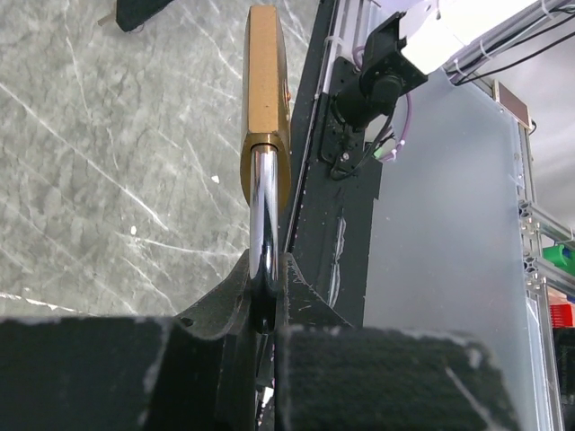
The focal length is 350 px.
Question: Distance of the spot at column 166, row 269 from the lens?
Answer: 346 millimetres

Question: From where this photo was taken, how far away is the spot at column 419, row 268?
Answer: 520 millimetres

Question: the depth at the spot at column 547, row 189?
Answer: 1149 millimetres

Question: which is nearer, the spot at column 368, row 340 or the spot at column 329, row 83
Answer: The spot at column 368, row 340

